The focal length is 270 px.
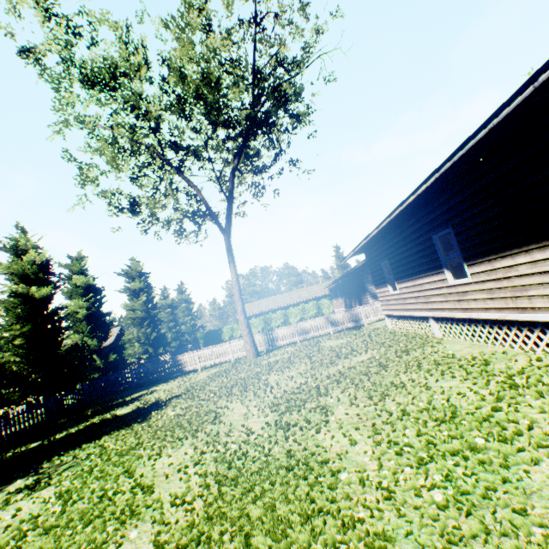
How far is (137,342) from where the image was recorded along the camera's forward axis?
32.5m

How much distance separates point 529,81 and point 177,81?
619 inches

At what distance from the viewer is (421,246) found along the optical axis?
9.45m

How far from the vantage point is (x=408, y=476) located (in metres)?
3.52

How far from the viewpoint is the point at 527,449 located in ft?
10.8

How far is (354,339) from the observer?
592 inches

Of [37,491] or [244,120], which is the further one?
[244,120]

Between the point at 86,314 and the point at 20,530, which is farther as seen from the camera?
the point at 86,314

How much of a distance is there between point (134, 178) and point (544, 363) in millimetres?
18296

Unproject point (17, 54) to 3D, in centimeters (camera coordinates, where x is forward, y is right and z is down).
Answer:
(1221, -1143, -979)

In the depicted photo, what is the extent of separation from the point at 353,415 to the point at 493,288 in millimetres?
4653

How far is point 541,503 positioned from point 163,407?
11.6 meters

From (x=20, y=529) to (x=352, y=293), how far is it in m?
27.2

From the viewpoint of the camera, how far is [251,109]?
58.3 ft

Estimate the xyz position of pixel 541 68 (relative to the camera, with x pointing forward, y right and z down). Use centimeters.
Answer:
(325, 316, -244)

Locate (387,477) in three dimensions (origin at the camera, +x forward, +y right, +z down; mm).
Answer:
(3570, 1467, 2639)

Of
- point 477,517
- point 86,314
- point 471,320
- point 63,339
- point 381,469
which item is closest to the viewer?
point 477,517

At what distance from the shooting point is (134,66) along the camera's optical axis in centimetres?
1387

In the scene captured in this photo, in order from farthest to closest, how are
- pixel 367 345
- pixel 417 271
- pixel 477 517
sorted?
1. pixel 367 345
2. pixel 417 271
3. pixel 477 517

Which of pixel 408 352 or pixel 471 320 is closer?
pixel 471 320

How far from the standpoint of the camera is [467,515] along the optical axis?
2.74 meters

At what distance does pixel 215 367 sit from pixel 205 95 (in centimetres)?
1654

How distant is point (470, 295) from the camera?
25.1 feet
